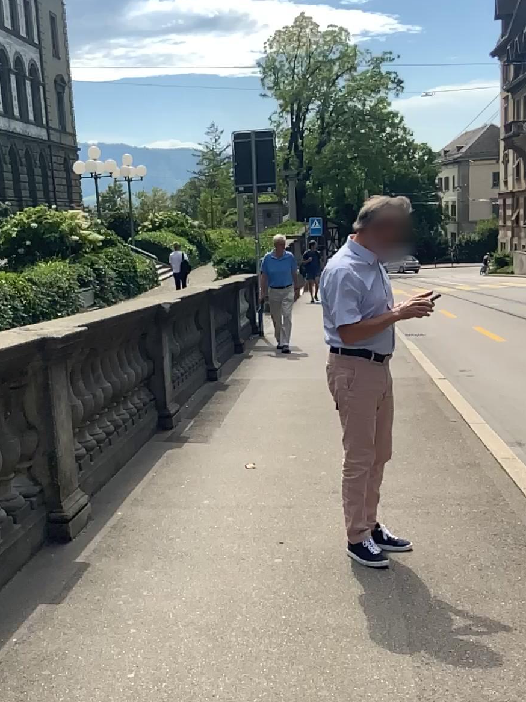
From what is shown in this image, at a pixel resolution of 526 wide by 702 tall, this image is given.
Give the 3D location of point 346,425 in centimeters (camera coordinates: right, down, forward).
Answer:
(38, 34, 443)

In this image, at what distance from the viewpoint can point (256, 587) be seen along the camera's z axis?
4003mm

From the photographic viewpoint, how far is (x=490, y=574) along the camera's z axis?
4.18m

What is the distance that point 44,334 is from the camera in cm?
463

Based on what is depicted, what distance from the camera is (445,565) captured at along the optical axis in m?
4.30

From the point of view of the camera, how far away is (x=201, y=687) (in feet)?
10.2

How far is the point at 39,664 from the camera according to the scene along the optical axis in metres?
3.25

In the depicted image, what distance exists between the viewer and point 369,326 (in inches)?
170

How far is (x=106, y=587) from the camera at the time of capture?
4004 mm

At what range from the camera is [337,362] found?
439 cm

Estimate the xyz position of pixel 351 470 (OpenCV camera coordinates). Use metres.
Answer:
(0.41, 0.56, 4.48)
